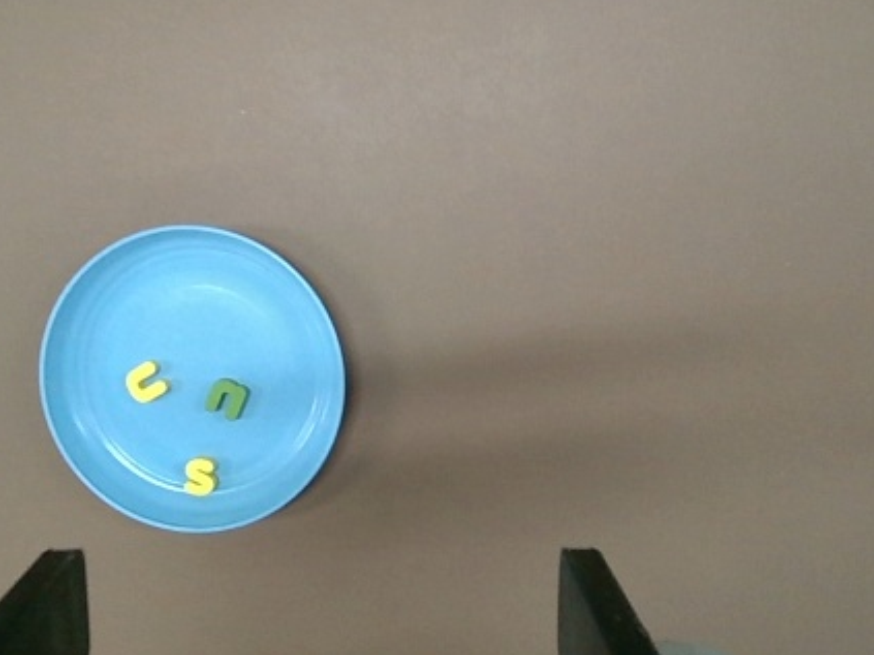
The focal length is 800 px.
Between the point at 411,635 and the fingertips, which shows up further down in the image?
In the image, the point at 411,635 appears further down.
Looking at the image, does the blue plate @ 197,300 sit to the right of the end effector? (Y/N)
N
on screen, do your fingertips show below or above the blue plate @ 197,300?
The fingertips appear below the blue plate @ 197,300 in the picture.
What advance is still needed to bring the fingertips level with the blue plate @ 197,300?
In the pointing direction, the distance still to close between the jaws and the blue plate @ 197,300 is 36.0 centimetres.
